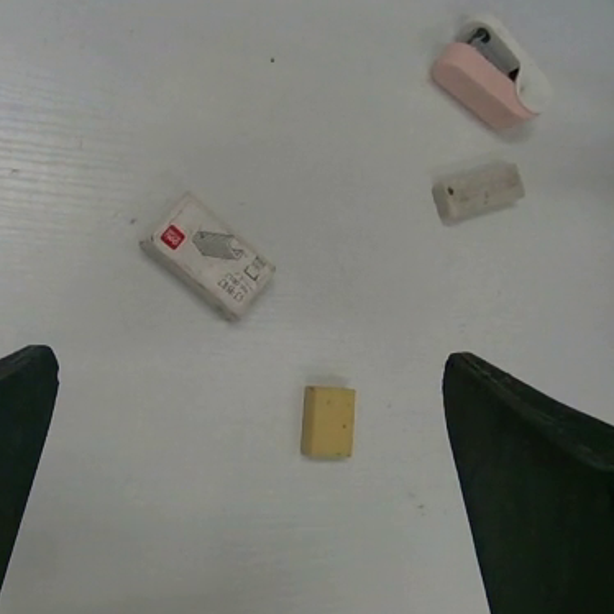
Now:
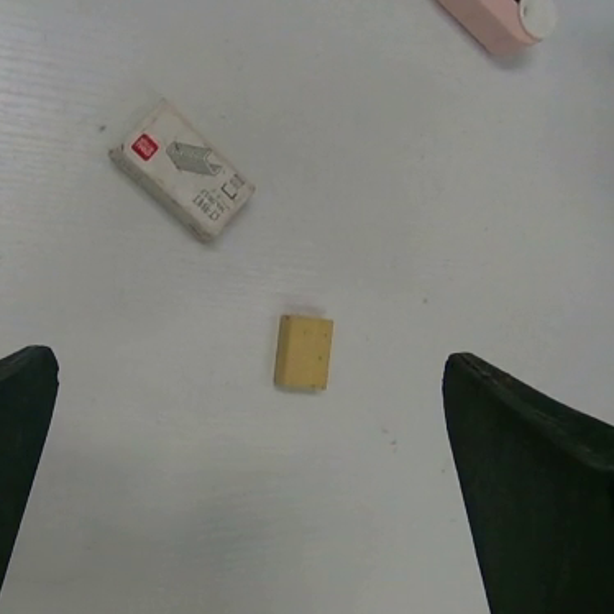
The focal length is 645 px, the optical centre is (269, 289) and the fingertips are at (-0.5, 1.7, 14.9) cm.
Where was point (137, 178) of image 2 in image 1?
[166, 265]
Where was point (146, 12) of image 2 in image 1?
[170, 114]
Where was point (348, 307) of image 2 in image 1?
[370, 376]
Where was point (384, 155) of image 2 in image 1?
[397, 229]
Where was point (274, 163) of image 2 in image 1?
[293, 243]
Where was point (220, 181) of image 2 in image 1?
[243, 264]
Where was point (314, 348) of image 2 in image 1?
[338, 417]
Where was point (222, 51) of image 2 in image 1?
[240, 144]
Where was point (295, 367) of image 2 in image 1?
[321, 436]
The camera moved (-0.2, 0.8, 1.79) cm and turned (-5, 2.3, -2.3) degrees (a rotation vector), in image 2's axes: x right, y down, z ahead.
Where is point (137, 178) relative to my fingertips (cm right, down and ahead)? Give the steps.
Match in image 1: (166, 265)
Lens distortion: small
With the camera's turn undone = (166, 265) rotated by (5, -2.3, 2.3) degrees = (141, 203)
Disparity in y = 203 − 178 = 25 px
Pixels from centre = 203 − 289 = -86 px
Depth = (focal length × move down − pixels from centre × move ahead) / disparity = (645 × 0.8 − (-86) × 1.79) / 25 = (516 − (-153.94)) / 25 = 669.94 / 25 = 26.8 cm
Right of the camera = (x − centre x) × depth / focal length = (137 − 269) × 26.8 / 645 = -5.5 cm
Down from the camera = (y − centre y) × depth / focal length = (178 − 289) × 26.8 / 645 = -4.6 cm
Offset = (right, down, depth) − fingertips = (-5.5, -4.6, 26.8) − (-0.5, 1.7, 14.9) = (-5.0, -6.3, 11.9) cm
Would the fingertips close on that exact spot? no
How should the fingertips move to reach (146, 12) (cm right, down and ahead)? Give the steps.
Match in image 1: (170, 114)
Lens distortion: small
With the camera's turn undone = (170, 114) rotated by (5, -2.3, 2.3) degrees = (149, 46)
Disparity in y = 46 − 12 = 34 px
Pixels from centre = 46 − 289 = -243 px
Depth = (focal length × move down − pixels from centre × move ahead) / disparity = (645 × 0.8 − (-243) × 1.79) / 34 = (516 − (-434.97)) / 34 = 950.97 / 34 = 28.0 cm
Right of the camera = (x − centre x) × depth / focal length = (146 − 269) × 28.0 / 645 = -5.3 cm
Down from the camera = (y − centre y) × depth / focal length = (12 − 289) × 28.0 / 645 = -12.0 cm
Offset = (right, down, depth) − fingertips = (-5.3, -12.0, 28.0) − (-0.5, 1.7, 14.9) = (-4.8, -13.7, 13.1) cm
Would the fingertips close on that exact spot? no
